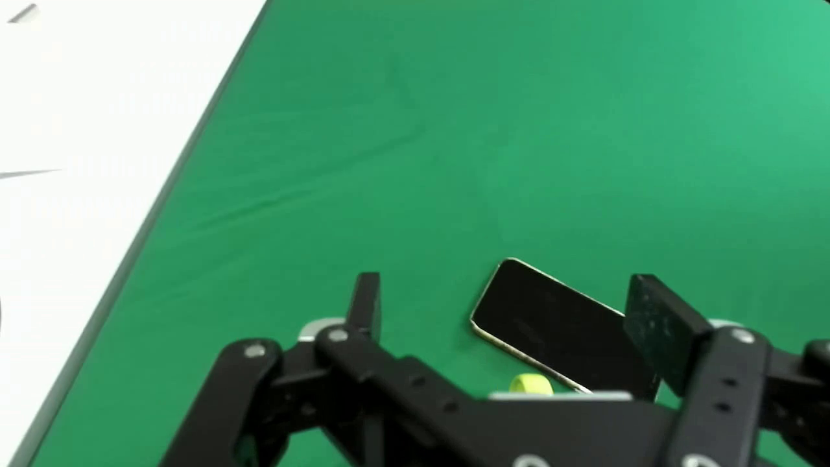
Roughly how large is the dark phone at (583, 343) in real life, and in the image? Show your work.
Physical size ≈ 14.7 cm
Edges: (484, 291), (659, 383)
Size in the image = √((659 − 484)² + (383 − 291)²) = 198 px
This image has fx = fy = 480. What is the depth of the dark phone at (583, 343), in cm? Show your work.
Depth = focal length × physical size ÷ size in the image = 480 × 14.7 ÷ 198 = 35.6 cm
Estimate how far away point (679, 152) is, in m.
0.477
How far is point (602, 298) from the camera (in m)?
0.398
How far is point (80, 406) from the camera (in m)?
0.347
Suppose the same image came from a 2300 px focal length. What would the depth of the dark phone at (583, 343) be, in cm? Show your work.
Depth = focal length × physical size ÷ size in the image = 2300 × 14.7 ÷ 198 = 170.8 cm
